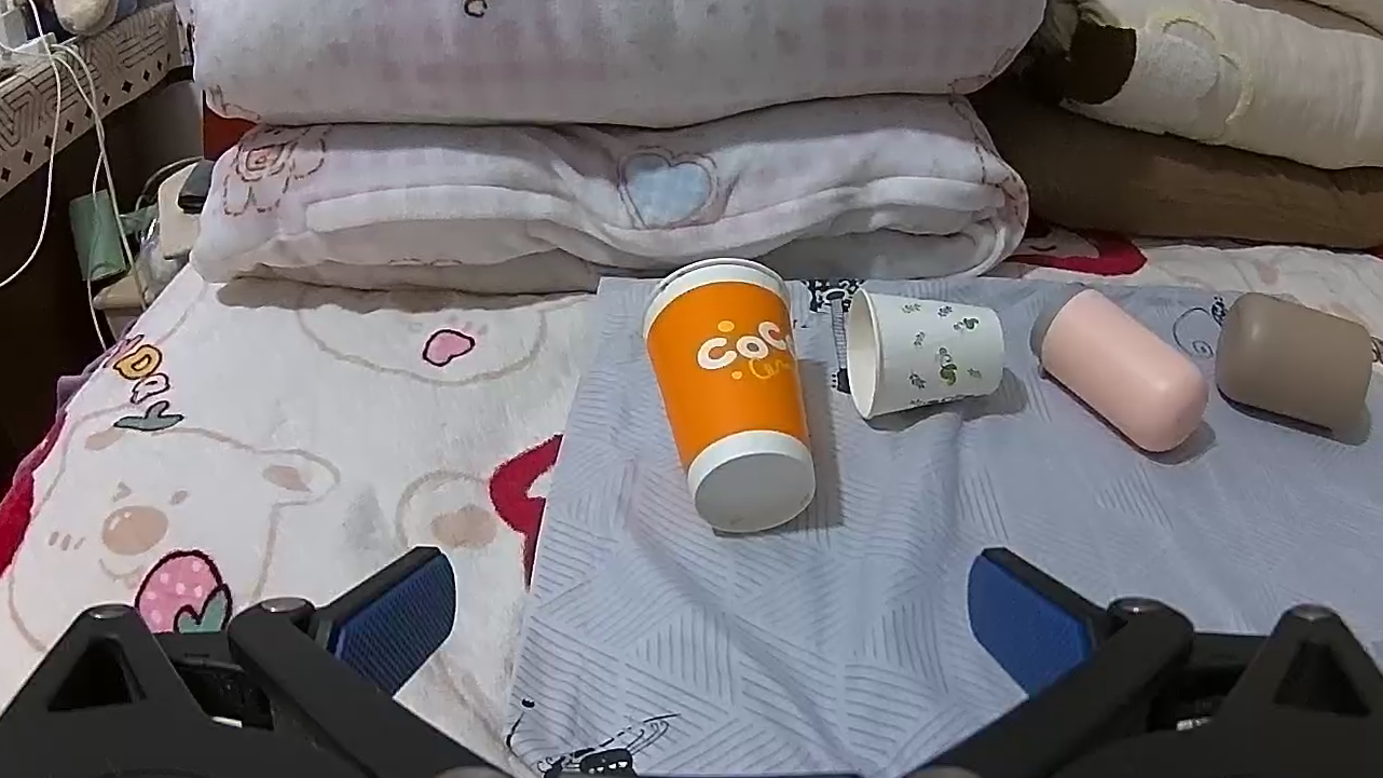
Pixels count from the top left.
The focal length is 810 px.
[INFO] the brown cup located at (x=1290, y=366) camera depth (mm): 416
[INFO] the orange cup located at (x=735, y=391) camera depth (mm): 382
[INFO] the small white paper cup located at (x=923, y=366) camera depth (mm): 428
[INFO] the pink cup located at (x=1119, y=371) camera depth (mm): 424
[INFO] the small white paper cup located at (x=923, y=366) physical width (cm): 6.0
